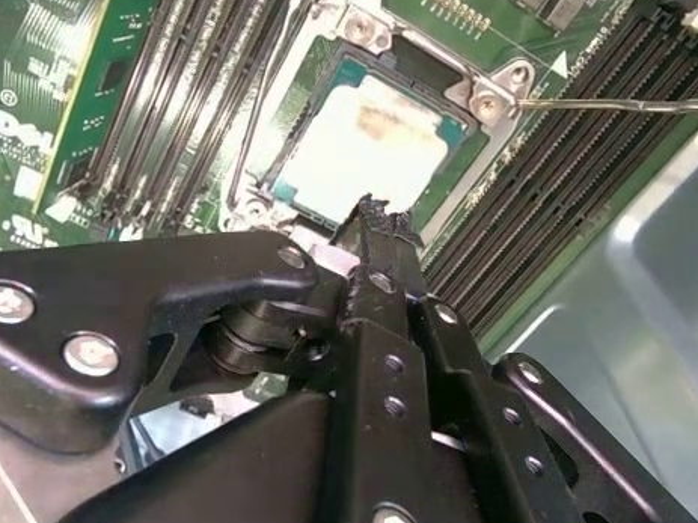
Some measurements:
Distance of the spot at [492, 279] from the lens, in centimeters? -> 22.9 centimeters.
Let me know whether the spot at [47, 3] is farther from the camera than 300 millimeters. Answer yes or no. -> No.
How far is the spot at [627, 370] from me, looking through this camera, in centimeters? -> 18.5 centimeters.
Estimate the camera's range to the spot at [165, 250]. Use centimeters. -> 9.5 centimeters.
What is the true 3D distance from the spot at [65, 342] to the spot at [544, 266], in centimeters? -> 19.1 centimeters.
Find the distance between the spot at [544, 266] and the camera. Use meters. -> 0.226 meters.
